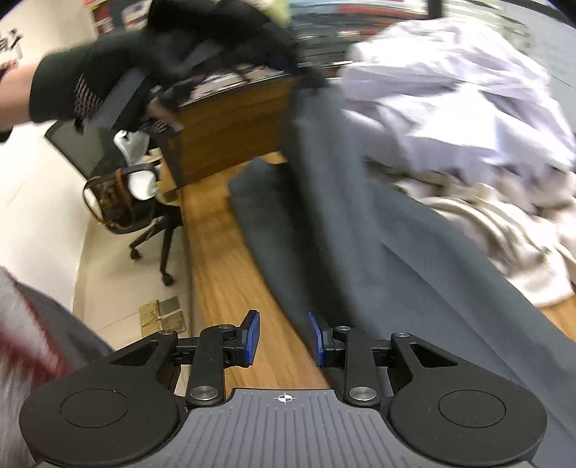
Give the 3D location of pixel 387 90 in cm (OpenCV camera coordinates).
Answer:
(14.2, -21.4, 30.3)

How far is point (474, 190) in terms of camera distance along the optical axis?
0.260m

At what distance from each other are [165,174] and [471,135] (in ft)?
1.797

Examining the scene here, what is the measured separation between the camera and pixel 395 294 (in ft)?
0.751

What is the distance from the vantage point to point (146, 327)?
1.176 m

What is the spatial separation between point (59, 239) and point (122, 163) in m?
0.903

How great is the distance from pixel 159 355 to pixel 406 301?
8.41 inches

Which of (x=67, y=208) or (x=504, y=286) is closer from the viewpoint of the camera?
(x=504, y=286)

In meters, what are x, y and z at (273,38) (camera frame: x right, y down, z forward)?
(-0.008, -0.171, 0.173)

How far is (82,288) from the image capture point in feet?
4.598

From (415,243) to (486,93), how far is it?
0.798 ft

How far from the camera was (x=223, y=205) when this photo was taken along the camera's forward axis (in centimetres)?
39.5

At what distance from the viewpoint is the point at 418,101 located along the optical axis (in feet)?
0.898

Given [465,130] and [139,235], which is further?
[139,235]

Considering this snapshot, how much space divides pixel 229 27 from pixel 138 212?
107.4cm

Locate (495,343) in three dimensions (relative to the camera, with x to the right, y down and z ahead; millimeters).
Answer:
(194, 88, 179)

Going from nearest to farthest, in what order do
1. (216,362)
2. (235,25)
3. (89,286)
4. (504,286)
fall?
(216,362) → (235,25) → (504,286) → (89,286)

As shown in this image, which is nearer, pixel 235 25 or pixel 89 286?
pixel 235 25

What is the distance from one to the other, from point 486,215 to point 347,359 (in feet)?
0.916

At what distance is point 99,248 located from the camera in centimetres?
164.9

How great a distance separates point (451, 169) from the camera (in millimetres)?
270

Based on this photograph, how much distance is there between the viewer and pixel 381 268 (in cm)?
24.4

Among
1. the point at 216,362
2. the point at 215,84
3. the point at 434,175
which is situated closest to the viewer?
the point at 216,362
